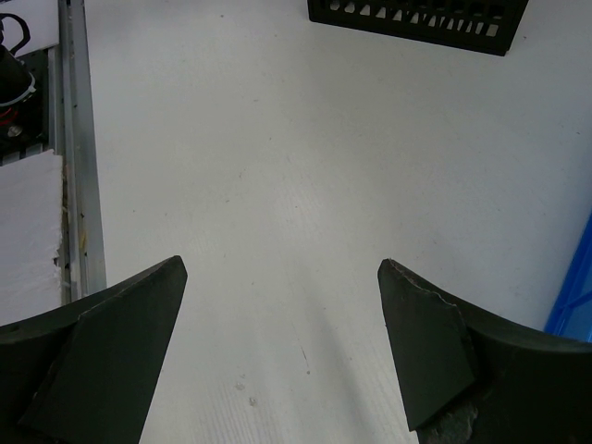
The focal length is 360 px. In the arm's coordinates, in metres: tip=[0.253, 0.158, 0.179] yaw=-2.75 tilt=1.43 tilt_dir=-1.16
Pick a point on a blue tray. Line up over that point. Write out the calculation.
Blue tray: at (570, 319)
Spot straight below the gripper: (310, 353)
Gap right in the image ~ 0.181 m
Gap up in the image ~ 0.012 m
Image right, in the arm's axes = (cos(yaw), sin(yaw)) = (cos(-2.75), sin(-2.75)) = (-0.924, -0.382)
Image up, in the arm's axes = (-sin(yaw), cos(yaw)) = (0.382, -0.924)
Move = gap right * image right + gap up * image up = 0.181 * (-0.924, -0.382) + 0.012 * (0.382, -0.924) = (-0.163, -0.080) m
Goal = tip + move = (0.253, 0.158) + (-0.163, -0.080) = (0.090, 0.078) m
Distance to move = sqrt((-0.163)**2 + (-0.080)**2) = 0.182 m
Lined up before the move (within 0.02 m)? 0.182 >= 0.02, so no
